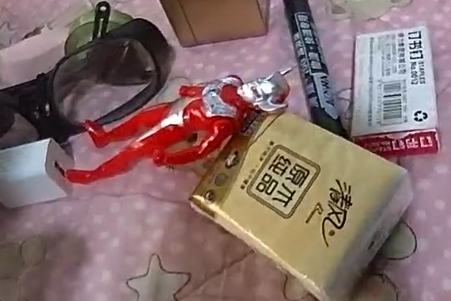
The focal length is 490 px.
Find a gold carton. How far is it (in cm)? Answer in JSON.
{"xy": [310, 199], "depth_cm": 17.6}
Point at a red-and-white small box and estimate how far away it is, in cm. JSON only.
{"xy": [393, 84], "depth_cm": 20.9}
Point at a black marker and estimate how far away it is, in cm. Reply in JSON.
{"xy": [319, 98], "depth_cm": 22.8}
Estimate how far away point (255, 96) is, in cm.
19.3
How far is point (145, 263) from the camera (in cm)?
21.2
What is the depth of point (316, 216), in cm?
17.4
